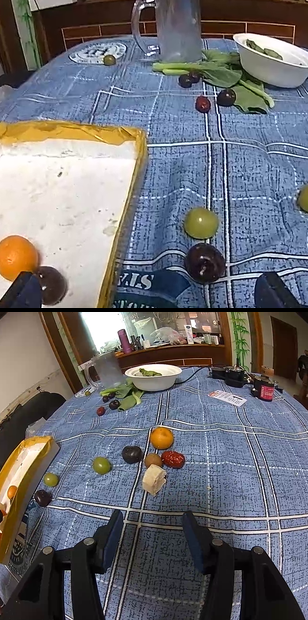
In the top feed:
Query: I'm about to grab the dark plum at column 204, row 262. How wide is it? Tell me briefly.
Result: Close to 2.5 centimetres.
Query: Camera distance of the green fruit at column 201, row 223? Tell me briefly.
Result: Depth: 22.1 centimetres.
